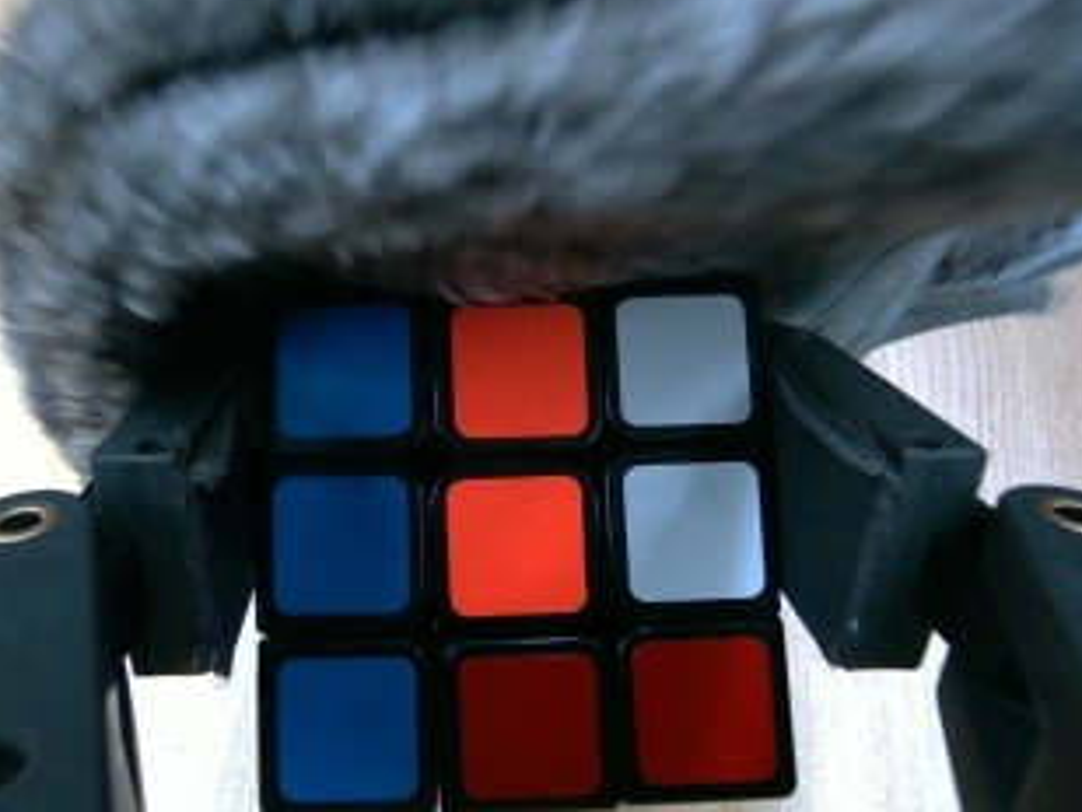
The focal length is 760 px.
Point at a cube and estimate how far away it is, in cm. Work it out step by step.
Position in the image: (516, 540)
Endpoints: (257, 560), (775, 538)
Apparent size = sqrt((775 - 257)**2 + (560 - 538)**2) = 518 px
Actual size ~ 5.8 cm
Distance = focal length * actual size / apparent size = 760 * 5.8 / 518 = 8.5 cm
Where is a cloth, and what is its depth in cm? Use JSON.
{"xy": [551, 131], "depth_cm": 6.3}
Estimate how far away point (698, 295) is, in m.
0.087
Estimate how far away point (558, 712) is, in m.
0.082
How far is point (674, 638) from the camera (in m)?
0.083
